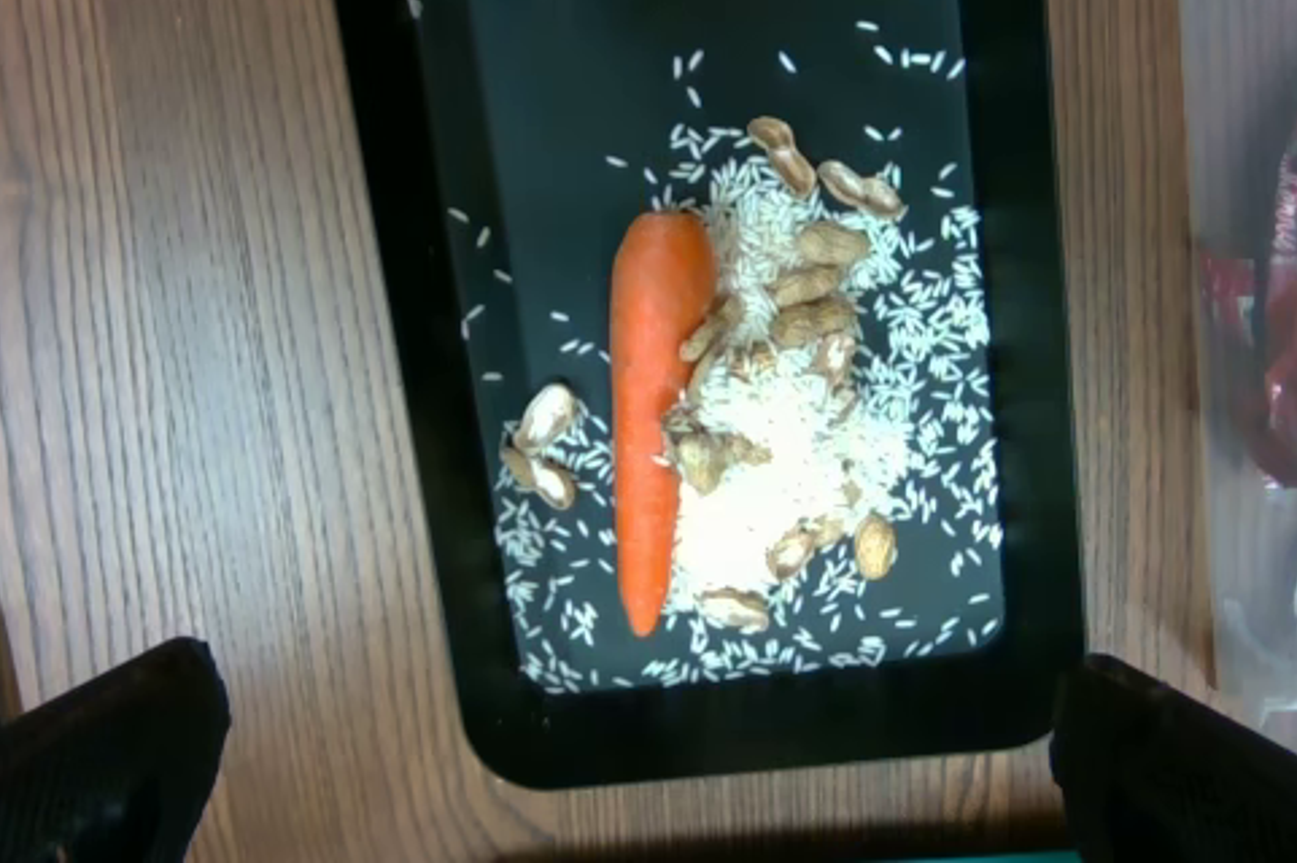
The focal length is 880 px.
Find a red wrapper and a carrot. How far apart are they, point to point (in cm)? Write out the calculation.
Red wrapper: at (1295, 349), depth ≈ 23.9 cm
Carrot: at (667, 265), depth ≈ 25.4 cm
Gap in the image plane ≈ 17.4 cm
Depth gap = 25.4 - 23.9 = 1.5 cm
Distance = sqrt(gap in the image plane^2 + depth gap^2) = sqrt(17.4^2 + 1.5^2) = 17.5 cm
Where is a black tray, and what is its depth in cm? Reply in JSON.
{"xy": [958, 702], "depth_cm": 29.0}
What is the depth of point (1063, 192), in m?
0.272
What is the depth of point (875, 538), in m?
0.287
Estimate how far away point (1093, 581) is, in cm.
29.1
